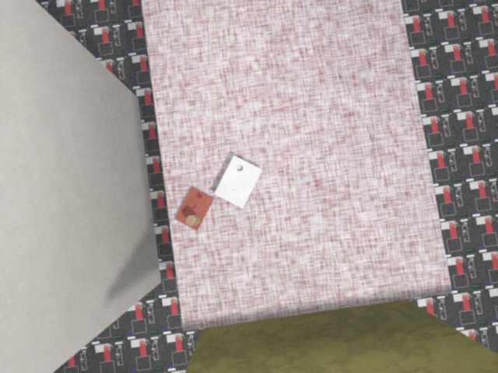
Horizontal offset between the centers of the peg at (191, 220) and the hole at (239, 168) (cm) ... 19.5cm
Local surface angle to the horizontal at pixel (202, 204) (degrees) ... 0°
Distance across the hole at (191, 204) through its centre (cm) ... 2.7cm
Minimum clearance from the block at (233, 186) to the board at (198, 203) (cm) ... 1.2cm
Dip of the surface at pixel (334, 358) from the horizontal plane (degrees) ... 90°
